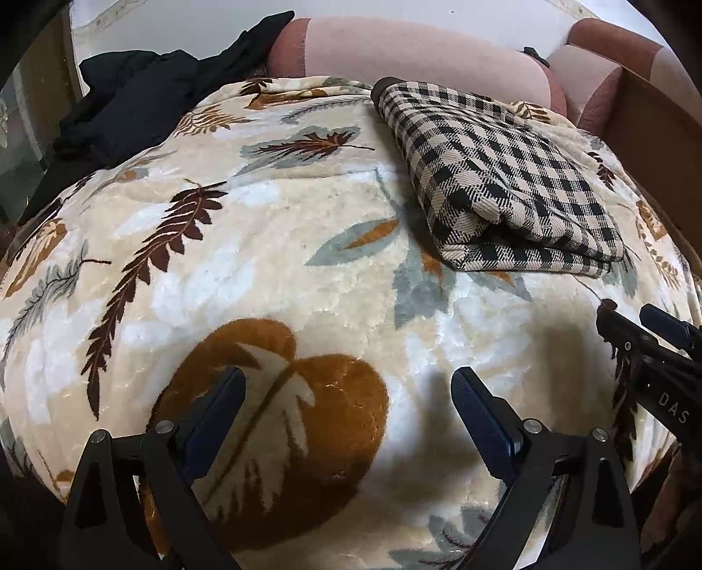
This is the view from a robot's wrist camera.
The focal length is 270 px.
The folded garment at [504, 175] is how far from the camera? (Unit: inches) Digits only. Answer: 7.1
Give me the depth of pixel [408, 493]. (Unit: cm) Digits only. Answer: 9.5
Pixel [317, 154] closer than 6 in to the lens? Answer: No
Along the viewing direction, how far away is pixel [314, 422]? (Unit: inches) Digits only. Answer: 4.5
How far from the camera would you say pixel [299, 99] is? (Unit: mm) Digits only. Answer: 421
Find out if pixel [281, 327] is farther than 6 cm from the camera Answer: Yes
